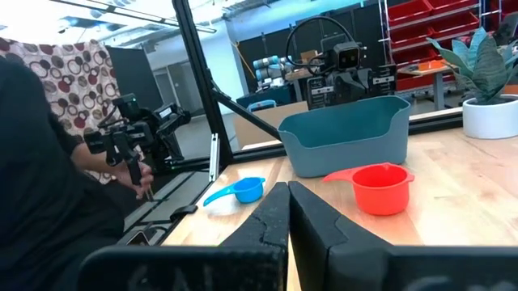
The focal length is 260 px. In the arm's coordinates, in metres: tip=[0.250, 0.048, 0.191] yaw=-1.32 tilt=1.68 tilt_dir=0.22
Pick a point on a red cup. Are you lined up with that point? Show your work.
Red cup: pixel (380, 180)
Spot straight below the gripper: below the image
Offset right in the image ≈ 0.157 m
Offset up in the image ≈ 0.312 m
Image right, in the arm's axes = (cos(yaw), sin(yaw)) = (cos(-1.32), sin(-1.32)) = (0.248, -0.969)
Image up, in the arm's axes = (-sin(yaw), cos(yaw)) = (0.969, 0.248)
Move = offset right × image right + offset up × image up = 0.157 × (0.248, -0.969) + 0.312 × (0.969, 0.248) = (0.341, -0.075) m
New position = tip + move = (0.250, 0.048) + (0.341, -0.075) = (0.591, -0.027) m
Distance to move = √(0.341² + (-0.075)²) = 0.349 m
Lined up (within 0.02 m)? 0.349 ≥ 0.02, so no
